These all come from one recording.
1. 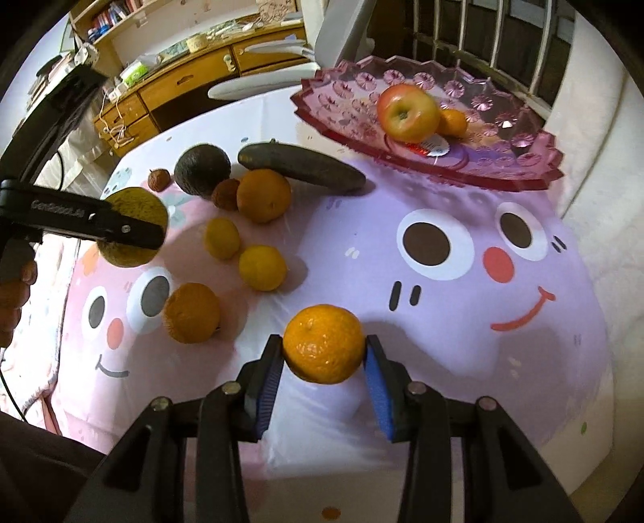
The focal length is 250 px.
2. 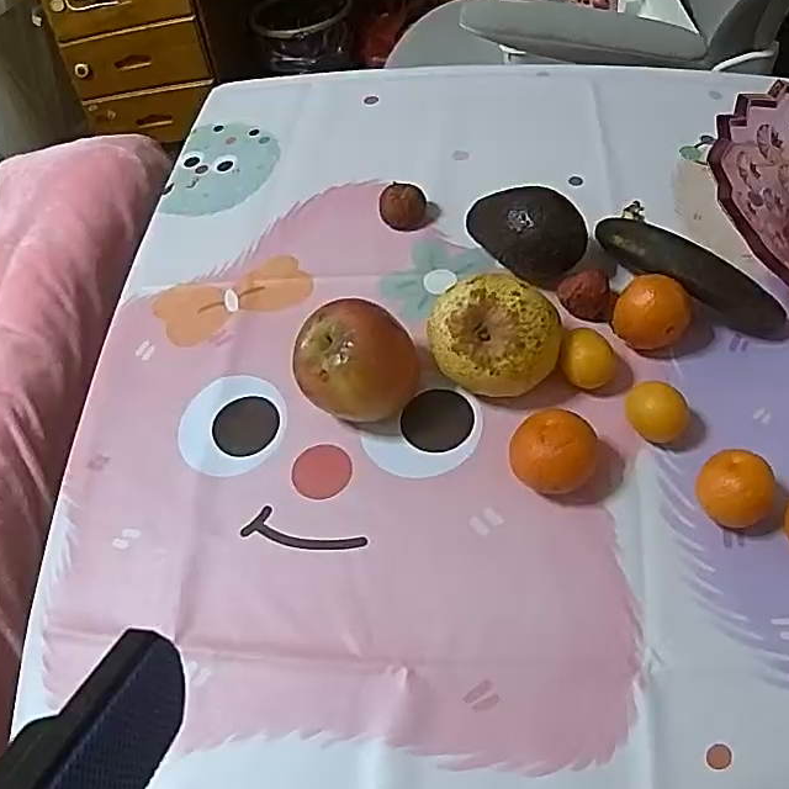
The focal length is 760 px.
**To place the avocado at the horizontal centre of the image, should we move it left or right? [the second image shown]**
left

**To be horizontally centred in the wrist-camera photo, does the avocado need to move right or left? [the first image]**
right

